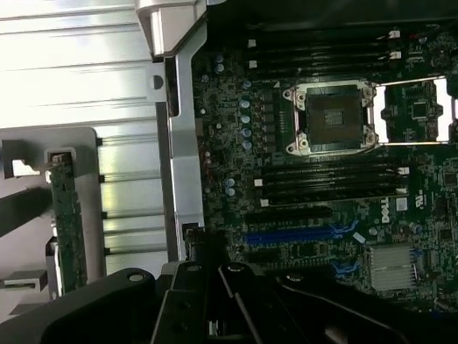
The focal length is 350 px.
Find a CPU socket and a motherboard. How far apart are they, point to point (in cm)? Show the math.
CPU socket: at (333, 111), depth ≈ 35.0 cm
Motherboard: at (331, 131), depth ≈ 35.1 cm
Gap in the image plane ≈ 2.0 cm
Depth gap = 35.1 - 35.0 = 0.1 cm
Distance = √(gap in the image plane² + depth gap²) = √(2.0² + 0.1²) = 2.0 cm
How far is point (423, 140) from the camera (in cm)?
35.3
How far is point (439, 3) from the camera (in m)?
0.298
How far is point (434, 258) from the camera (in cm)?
35.8
